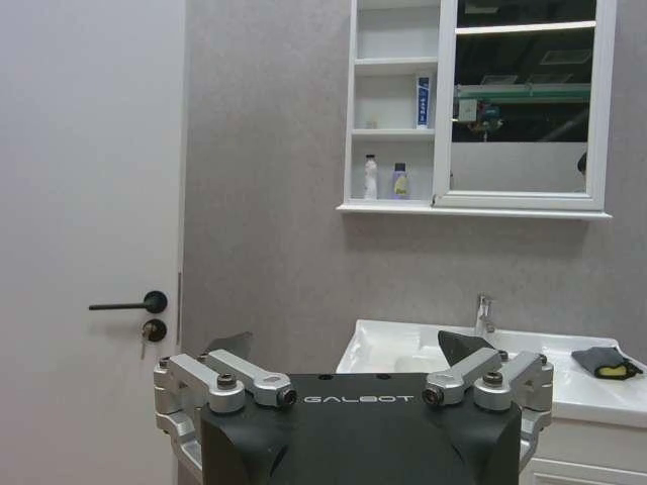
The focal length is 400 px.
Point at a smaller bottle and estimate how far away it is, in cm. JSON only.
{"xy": [400, 179], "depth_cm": 125.3}
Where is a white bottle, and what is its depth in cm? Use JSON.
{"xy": [371, 167], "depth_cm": 127.0}
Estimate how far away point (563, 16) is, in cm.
113.2
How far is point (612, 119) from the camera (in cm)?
120.2
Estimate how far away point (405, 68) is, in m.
1.246
